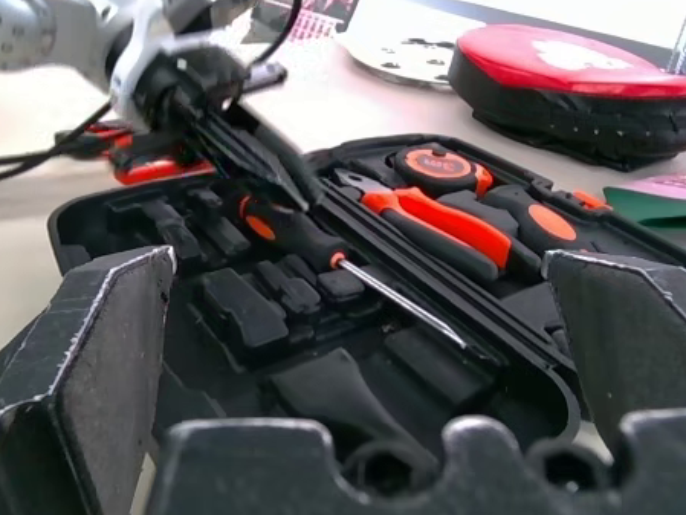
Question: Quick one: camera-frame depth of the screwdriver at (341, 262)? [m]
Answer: 0.29 m

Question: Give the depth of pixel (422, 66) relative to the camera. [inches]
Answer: 29 in

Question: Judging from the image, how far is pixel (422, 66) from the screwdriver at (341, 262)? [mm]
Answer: 511 mm

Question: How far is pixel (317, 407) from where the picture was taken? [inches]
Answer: 8 in

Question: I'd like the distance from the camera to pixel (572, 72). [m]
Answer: 0.52 m

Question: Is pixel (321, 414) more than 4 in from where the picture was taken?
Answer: yes

